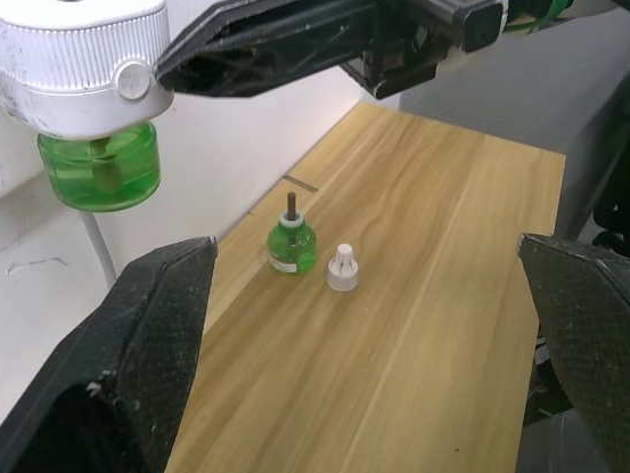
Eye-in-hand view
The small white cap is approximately 0.027 m in width.
